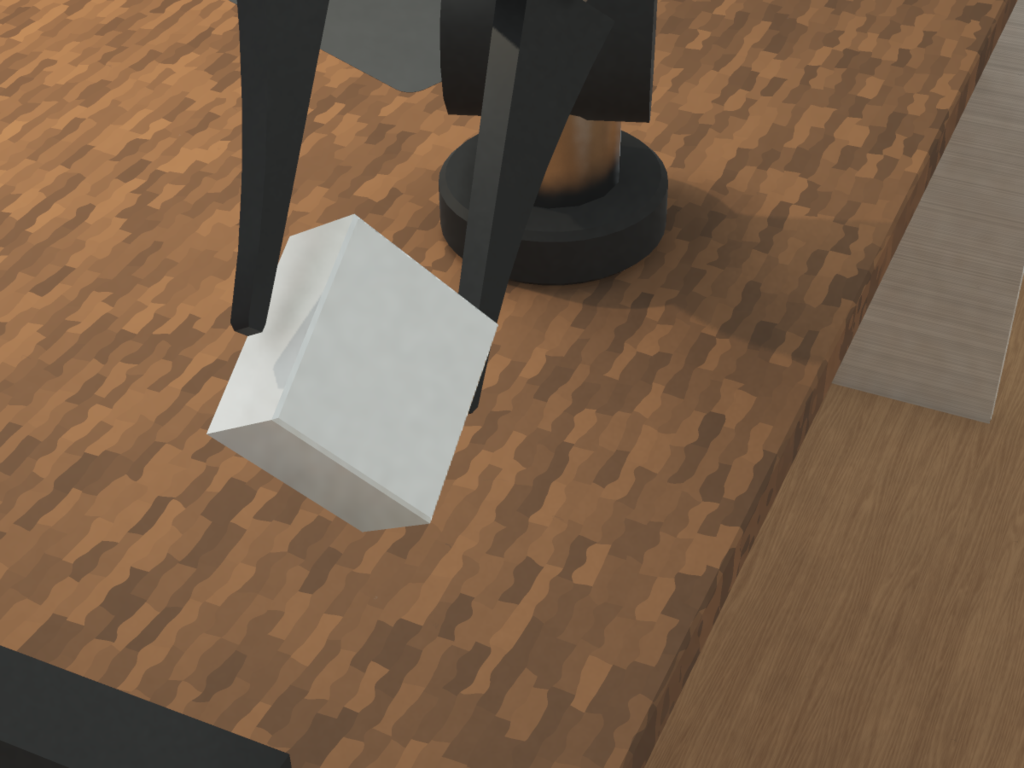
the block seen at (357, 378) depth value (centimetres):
35.4
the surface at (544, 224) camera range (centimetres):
88.3
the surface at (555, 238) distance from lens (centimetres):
87.7
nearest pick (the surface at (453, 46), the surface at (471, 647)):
surface at (471, 647)
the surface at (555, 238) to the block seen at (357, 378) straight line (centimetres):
53.1
